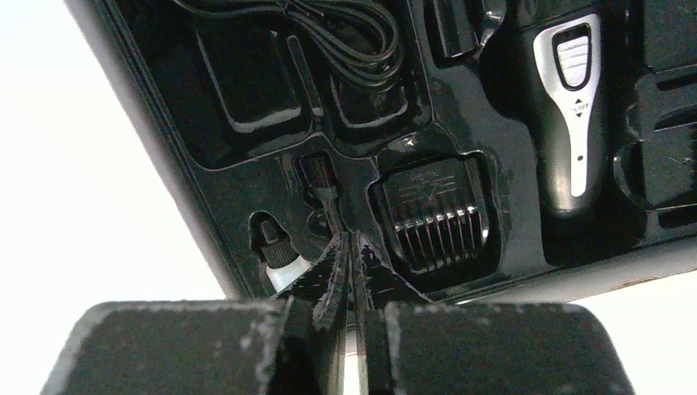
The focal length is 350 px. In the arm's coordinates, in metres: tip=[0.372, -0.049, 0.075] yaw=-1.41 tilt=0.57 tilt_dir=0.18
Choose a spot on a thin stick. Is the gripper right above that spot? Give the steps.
Thin stick: at (323, 188)
Going straight down, the gripper lands at: (350, 230)
Error right in the image ≈ -0.011 m
Error up in the image ≈ 0.020 m
Image right, in the arm's axes = (cos(yaw), sin(yaw)) = (cos(-1.41), sin(-1.41)) = (0.160, -0.987)
Image up, in the arm's axes = (-sin(yaw), cos(yaw)) = (0.987, 0.160)
Move = error right · image right + error up · image up = -0.011 · (0.160, -0.987) + 0.020 · (0.987, 0.160) = (0.018, 0.014) m
New position = tip + move = (0.372, -0.049) + (0.018, 0.014) = (0.390, -0.035) m
Length of the move = √(0.018² + 0.014²) = 0.023 m
Lined up (within 0.02 m)? 0.023 ≥ 0.02, so no
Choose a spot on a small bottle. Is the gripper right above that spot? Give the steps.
Small bottle: at (277, 255)
Going straight down, the gripper lands at: (350, 230)
Error right in the image ≈ -0.033 m
Error up in the image ≈ -0.012 m
Image right, in the arm's axes = (cos(yaw), sin(yaw)) = (cos(-1.41), sin(-1.41)) = (0.160, -0.987)
Image up, in the arm's axes = (-sin(yaw), cos(yaw)) = (0.987, 0.160)
Move = error right · image right + error up · image up = -0.033 · (0.160, -0.987) + (-0.012) · (0.987, 0.160) = (-0.017, 0.031) m
New position = tip + move = (0.372, -0.049) + (-0.017, 0.031) = (0.355, -0.018) m
Length of the move = √((-0.017)² + 0.031²) = 0.035 m
Lined up (within 0.02 m)? 0.035 ≥ 0.02, so no
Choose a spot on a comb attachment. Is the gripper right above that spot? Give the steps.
Comb attachment: at (435, 218)
Going straight down, the gripper lands at: (350, 230)
Error right in the image ≈ 0.040 m
Error up in the image ≈ 0.004 m
Image right, in the arm's axes = (cos(yaw), sin(yaw)) = (cos(-1.41), sin(-1.41)) = (0.160, -0.987)
Image up, in the arm's axes = (-sin(yaw), cos(yaw)) = (0.987, 0.160)
Move = error right · image right + error up · image up = 0.040 · (0.160, -0.987) + 0.004 · (0.987, 0.160) = (0.010, -0.039) m
New position = tip + move = (0.372, -0.049) + (0.010, -0.039) = (0.382, -0.088) m
Length of the move = √(0.010² + (-0.039)²) = 0.040 m
Lined up (within 0.02 m)? 0.040 ≥ 0.02, so no
